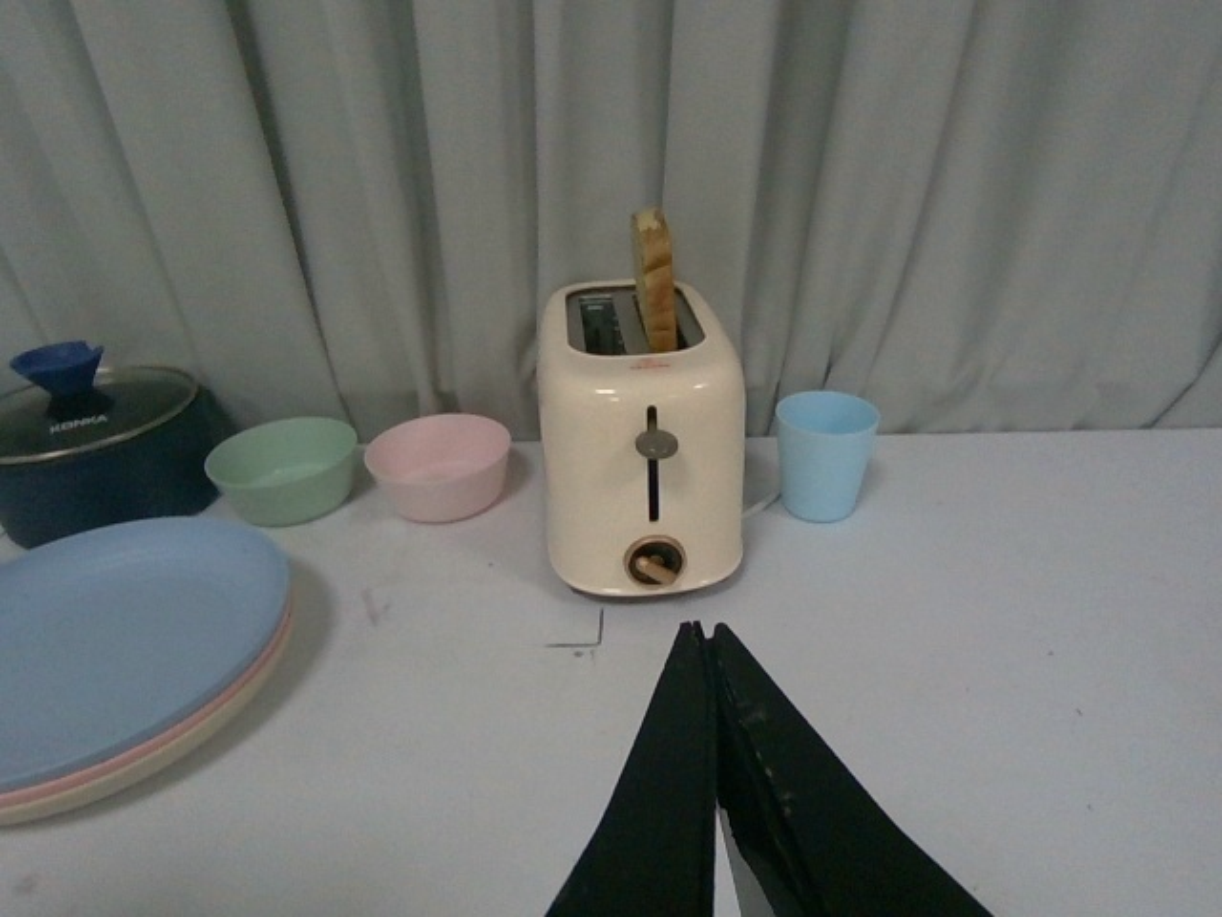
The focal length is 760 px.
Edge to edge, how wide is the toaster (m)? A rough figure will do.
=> About 0.12 m.
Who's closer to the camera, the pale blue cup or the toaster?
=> The toaster.
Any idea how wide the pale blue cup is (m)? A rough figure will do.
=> About 0.06 m.
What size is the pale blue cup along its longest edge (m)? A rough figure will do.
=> About 0.10 m.
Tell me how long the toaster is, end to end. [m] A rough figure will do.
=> About 0.18 m.
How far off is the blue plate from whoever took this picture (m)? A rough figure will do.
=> About 0.50 m.
